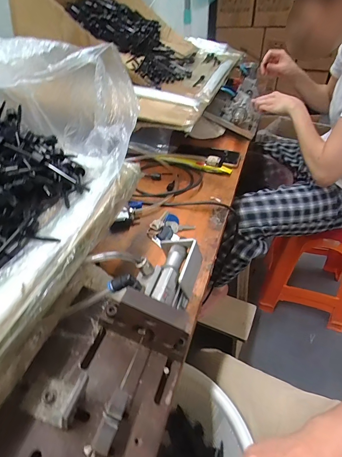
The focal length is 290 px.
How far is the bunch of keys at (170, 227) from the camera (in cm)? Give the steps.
Opposite edges: (147, 234), (194, 228)
Physical size ≈ 8.7 cm
Apparent size = √((194 - 147)² + (234 - 228)²) = 47 px
Depth = focal length × physical size / apparent size = 290 × 8.7 / 47 = 53.7 cm
